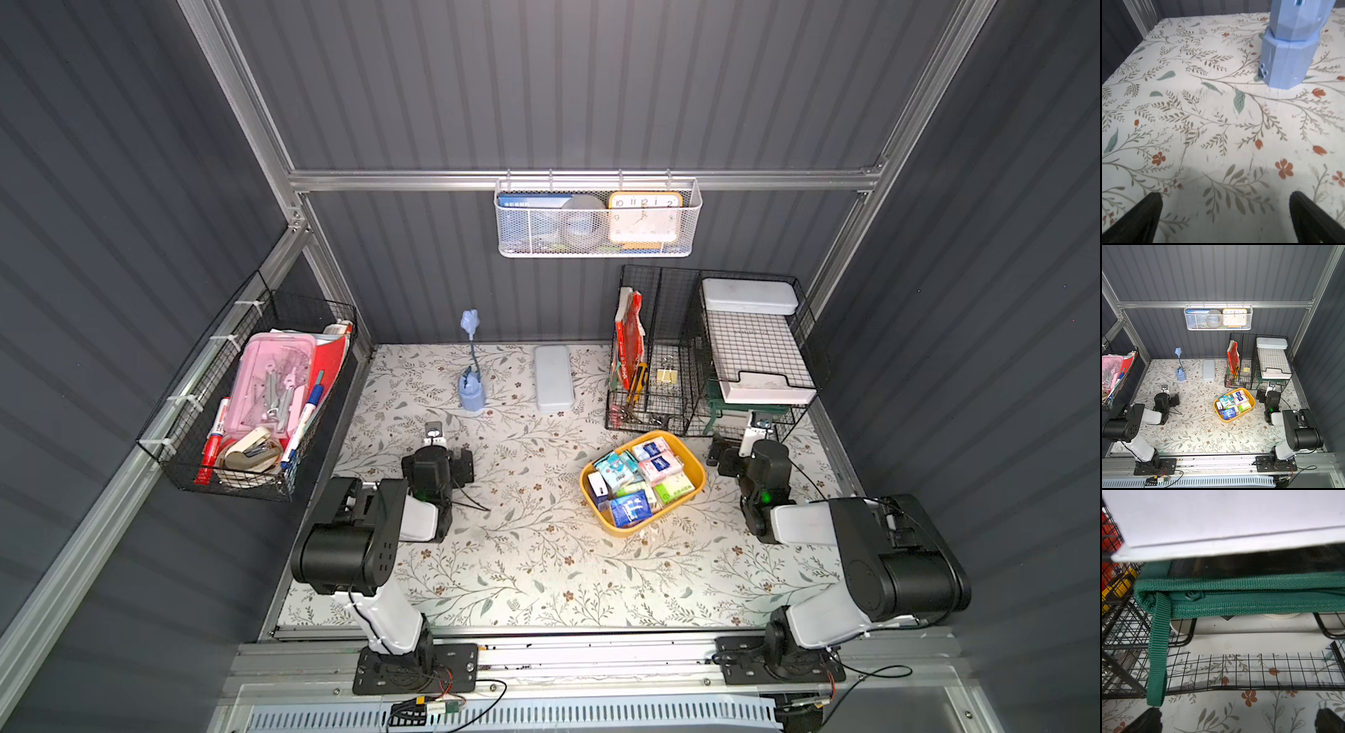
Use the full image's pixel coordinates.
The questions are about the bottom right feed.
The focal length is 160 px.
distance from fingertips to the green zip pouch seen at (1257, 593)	7.5 cm
